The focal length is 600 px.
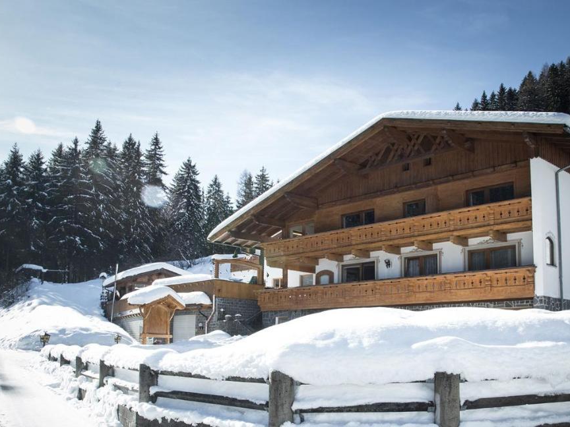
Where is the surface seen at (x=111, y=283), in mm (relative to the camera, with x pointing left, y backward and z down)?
(14543, -50849, 5913)

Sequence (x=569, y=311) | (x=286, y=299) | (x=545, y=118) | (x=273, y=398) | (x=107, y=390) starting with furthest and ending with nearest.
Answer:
(x=286, y=299) → (x=545, y=118) → (x=107, y=390) → (x=569, y=311) → (x=273, y=398)

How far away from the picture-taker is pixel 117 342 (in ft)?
104

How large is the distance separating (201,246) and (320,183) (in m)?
54.5

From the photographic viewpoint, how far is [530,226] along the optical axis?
19.5 meters

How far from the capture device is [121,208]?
68.3 metres

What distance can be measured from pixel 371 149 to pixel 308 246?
16.9 ft

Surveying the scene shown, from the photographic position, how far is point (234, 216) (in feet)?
94.8

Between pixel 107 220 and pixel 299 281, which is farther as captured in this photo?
pixel 107 220

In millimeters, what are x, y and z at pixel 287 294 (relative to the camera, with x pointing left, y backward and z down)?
(-143, -26862, 3667)

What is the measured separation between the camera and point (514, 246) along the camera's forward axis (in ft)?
68.3

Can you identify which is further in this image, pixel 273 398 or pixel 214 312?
pixel 214 312

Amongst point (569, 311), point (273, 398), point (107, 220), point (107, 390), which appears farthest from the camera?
point (107, 220)

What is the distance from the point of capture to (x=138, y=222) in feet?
227

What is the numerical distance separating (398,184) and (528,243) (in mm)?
6151

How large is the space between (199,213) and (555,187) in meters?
62.2

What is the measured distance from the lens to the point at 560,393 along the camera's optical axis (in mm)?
7210

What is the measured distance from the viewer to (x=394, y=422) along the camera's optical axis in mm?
7053

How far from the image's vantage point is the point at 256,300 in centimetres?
3167

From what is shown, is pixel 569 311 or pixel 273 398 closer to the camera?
pixel 273 398

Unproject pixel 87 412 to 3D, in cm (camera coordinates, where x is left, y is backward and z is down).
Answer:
(403, -1237, 406)

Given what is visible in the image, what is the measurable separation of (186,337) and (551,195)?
65.1 feet

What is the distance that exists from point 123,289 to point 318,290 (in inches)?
1163
